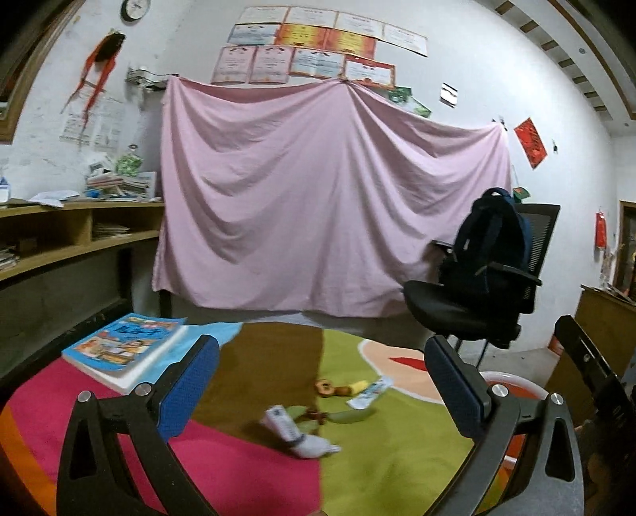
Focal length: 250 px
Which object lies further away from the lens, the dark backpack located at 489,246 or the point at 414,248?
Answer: It's the point at 414,248.
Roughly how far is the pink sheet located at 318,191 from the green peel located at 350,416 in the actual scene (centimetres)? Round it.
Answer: 96 cm
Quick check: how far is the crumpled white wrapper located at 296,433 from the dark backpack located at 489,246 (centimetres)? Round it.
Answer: They're about 79 cm apart.
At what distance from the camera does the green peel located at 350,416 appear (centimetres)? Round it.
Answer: Depth: 24 cm.
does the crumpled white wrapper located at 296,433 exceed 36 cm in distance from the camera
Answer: No.
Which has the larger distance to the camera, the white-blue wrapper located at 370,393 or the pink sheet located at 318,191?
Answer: The pink sheet is deeper.
